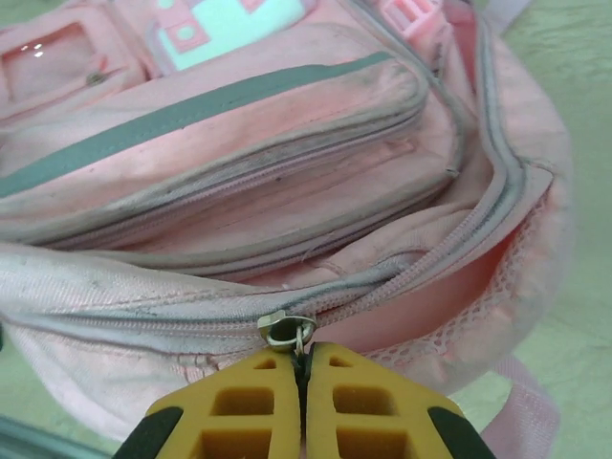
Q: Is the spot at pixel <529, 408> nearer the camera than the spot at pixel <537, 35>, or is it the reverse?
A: The spot at pixel <529, 408>
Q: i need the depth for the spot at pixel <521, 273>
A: Roughly 117 millimetres
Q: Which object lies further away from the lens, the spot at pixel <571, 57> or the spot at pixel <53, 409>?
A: The spot at pixel <53, 409>
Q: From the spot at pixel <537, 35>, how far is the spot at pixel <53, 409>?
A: Roughly 515 millimetres
